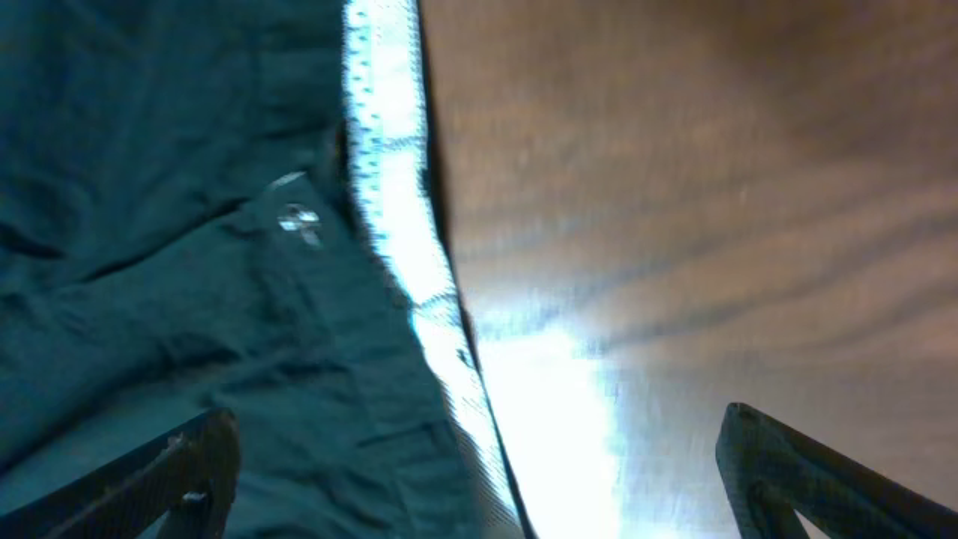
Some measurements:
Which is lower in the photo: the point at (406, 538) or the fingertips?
the point at (406, 538)

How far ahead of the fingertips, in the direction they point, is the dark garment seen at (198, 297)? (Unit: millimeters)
about 144 mm

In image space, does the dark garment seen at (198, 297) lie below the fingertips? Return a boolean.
false

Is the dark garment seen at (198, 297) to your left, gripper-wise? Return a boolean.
true

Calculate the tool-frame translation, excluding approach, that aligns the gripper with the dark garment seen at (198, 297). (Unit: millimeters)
left by 141 mm / down by 44 mm

